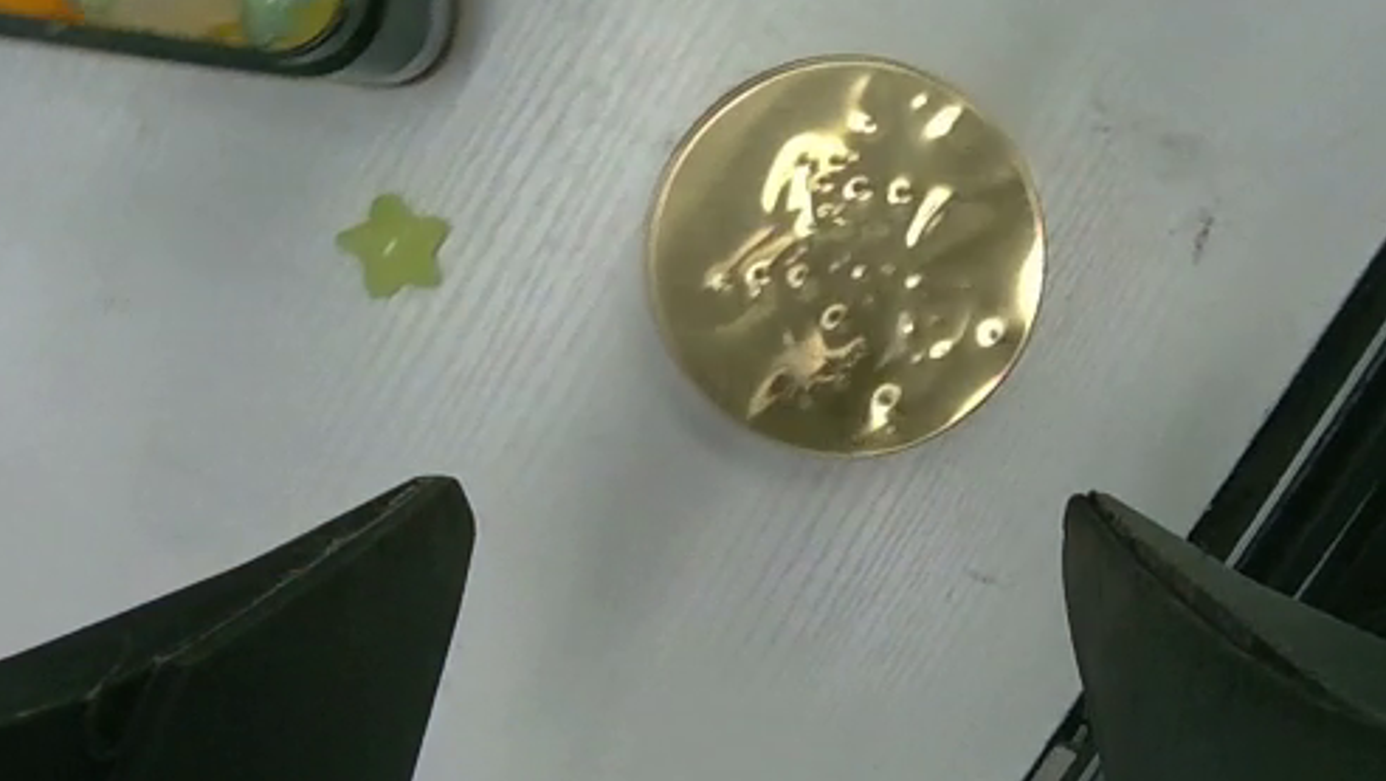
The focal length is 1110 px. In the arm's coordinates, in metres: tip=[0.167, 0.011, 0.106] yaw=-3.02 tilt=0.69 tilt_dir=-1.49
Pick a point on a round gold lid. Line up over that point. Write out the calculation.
Round gold lid: pixel (846, 221)
Where the gripper would land: (766, 391)
Offset right in the image ≈ 0.016 m
Offset up in the image ≈ 0.035 m
Image right, in the arm's axes = (cos(yaw), sin(yaw)) = (cos(-3.02), sin(-3.02)) = (-0.993, -0.121)
Image up, in the arm's axes = (-sin(yaw), cos(yaw)) = (0.121, -0.993)
Move = offset right · image right + offset up · image up = 0.016 · (-0.993, -0.121) + 0.035 · (0.121, -0.993) = (-0.012, -0.037) m
New position = tip + move = (0.167, 0.011) + (-0.012, -0.037) = (0.155, -0.026) m
Length of the move = √((-0.012)² + (-0.037)²) = 0.039 m
Lined up already (within 0.02 m)? 0.039 ≥ 0.02, so no
